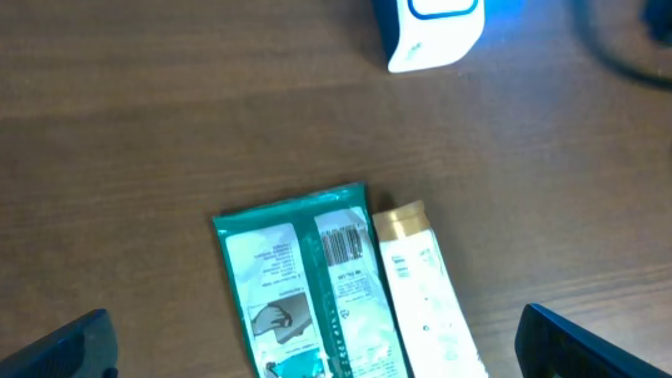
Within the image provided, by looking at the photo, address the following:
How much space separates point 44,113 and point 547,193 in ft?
1.644

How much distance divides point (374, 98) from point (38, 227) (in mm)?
326

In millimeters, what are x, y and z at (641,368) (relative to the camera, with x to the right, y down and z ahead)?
(51, 30, 70)

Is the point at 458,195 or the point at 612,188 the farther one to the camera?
the point at 612,188

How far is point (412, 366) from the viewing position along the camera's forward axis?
0.371 meters

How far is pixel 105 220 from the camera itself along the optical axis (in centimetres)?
33.8

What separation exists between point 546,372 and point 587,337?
0.47 inches

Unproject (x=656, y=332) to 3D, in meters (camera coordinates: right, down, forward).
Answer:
(0.353, 0.158, 0.459)

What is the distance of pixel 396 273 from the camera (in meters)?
0.365

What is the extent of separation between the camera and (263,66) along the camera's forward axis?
39.3 centimetres

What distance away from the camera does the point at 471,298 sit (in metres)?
0.410

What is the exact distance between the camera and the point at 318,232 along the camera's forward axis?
0.370 meters

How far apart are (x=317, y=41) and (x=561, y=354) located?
382mm

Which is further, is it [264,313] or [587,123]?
[587,123]

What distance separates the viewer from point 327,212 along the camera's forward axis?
0.376 metres

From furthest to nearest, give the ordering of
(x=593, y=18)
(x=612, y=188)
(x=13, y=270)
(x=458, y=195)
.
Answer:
(x=593, y=18)
(x=612, y=188)
(x=458, y=195)
(x=13, y=270)

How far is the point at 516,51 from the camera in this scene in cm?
47.0

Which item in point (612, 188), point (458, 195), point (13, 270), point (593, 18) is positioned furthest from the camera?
point (593, 18)

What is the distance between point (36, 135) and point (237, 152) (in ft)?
0.555

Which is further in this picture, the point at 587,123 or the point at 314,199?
the point at 587,123

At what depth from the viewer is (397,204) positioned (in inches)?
15.99

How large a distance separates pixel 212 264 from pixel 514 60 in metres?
0.395

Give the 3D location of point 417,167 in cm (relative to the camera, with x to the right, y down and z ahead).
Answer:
(8.2, -2.2, 41.8)
